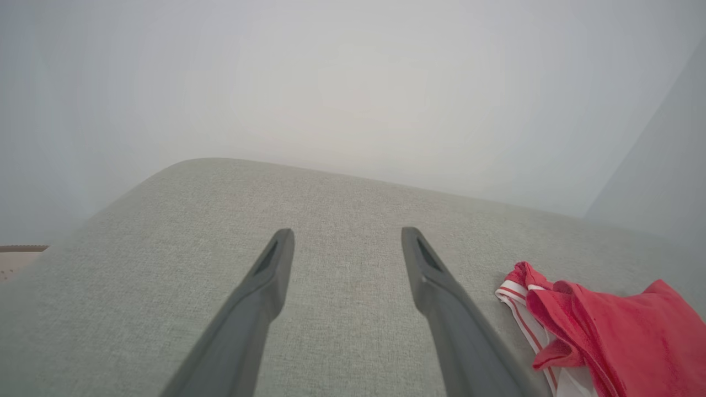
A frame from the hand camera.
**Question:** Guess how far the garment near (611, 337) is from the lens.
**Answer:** Around 7.4 in.

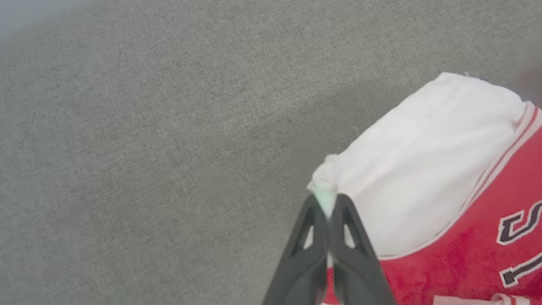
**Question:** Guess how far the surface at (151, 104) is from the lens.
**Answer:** Around 11.4 in.

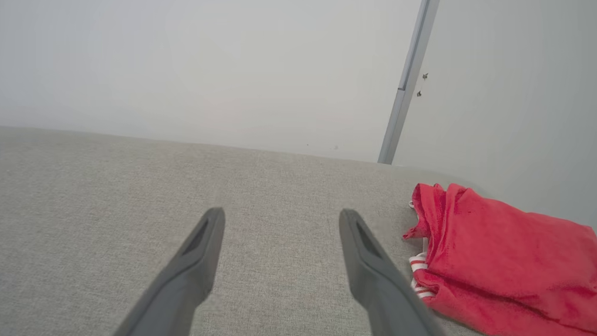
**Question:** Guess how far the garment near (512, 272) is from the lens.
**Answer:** Around 9.8 in.

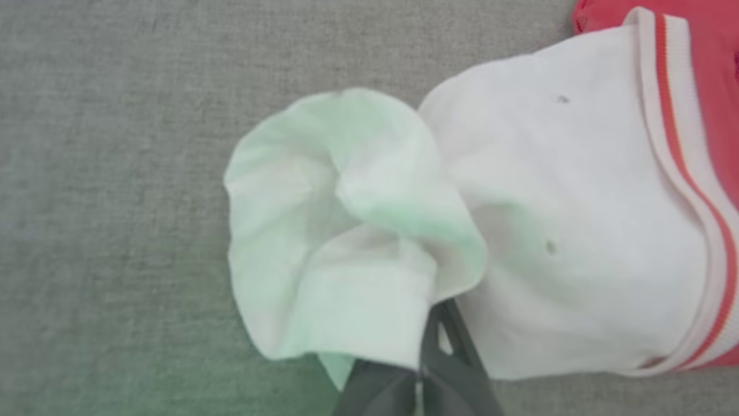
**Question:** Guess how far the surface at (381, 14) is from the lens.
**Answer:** Around 5.7 in.

